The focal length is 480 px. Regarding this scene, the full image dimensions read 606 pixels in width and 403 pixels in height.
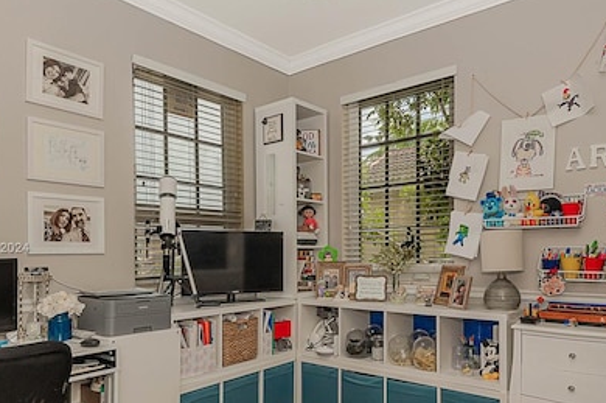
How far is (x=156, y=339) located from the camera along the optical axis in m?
2.41

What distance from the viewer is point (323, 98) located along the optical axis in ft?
12.8

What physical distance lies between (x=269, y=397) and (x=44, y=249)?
1631 mm

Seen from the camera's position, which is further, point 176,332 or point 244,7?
point 244,7

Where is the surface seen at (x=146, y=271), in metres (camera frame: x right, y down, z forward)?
(-0.97, 0.45, 3.06)

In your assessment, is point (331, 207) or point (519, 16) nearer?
point (519, 16)

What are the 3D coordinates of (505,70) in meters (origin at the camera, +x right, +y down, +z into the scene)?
(1.24, -0.79, 2.98)

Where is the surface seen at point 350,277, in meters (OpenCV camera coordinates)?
(0.33, 0.53, 3.30)

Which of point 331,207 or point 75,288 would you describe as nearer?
point 75,288

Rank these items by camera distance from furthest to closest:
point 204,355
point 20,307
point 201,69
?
point 201,69, point 204,355, point 20,307

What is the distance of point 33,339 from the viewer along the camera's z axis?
2.25 m

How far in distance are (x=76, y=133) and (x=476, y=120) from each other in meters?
2.34

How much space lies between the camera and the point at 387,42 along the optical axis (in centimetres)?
355

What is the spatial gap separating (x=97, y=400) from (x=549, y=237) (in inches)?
102

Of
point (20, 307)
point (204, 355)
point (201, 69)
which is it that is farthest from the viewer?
point (201, 69)

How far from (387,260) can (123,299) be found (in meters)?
1.66

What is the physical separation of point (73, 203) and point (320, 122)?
6.24ft

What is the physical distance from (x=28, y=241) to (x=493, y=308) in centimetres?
249

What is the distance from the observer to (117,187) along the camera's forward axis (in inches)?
115

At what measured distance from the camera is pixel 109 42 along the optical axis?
2.98 metres

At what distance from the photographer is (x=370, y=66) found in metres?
3.65

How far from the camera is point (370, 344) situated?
316 cm

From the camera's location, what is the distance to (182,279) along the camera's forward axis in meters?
2.96
